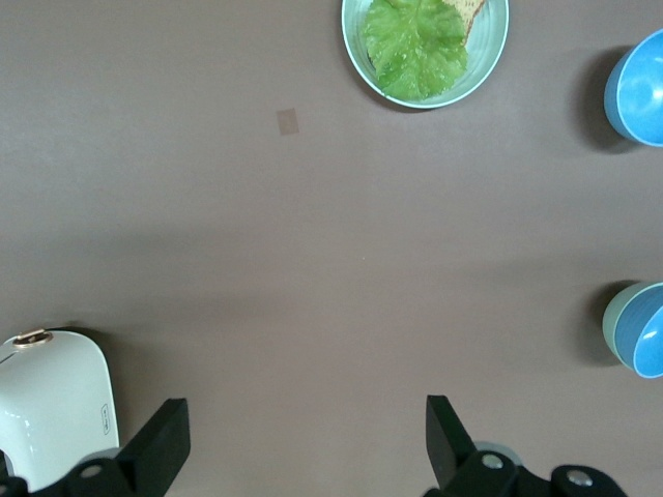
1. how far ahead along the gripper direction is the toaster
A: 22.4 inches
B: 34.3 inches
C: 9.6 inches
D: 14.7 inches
C
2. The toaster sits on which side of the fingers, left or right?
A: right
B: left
B
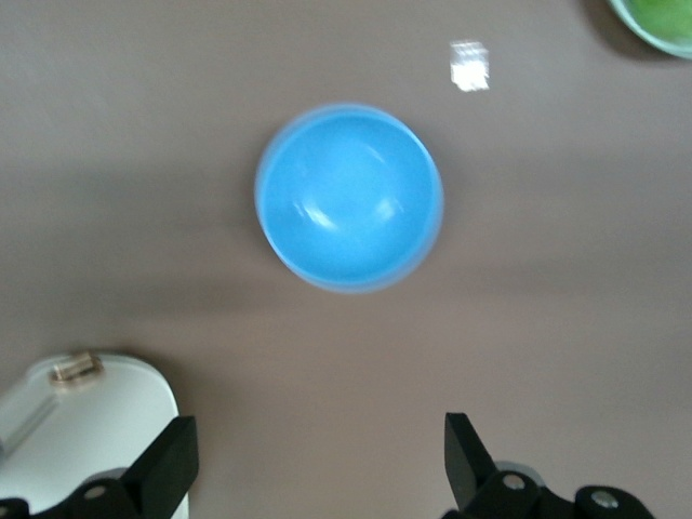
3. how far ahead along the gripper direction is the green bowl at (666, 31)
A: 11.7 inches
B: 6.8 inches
B
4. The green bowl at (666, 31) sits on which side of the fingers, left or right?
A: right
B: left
A
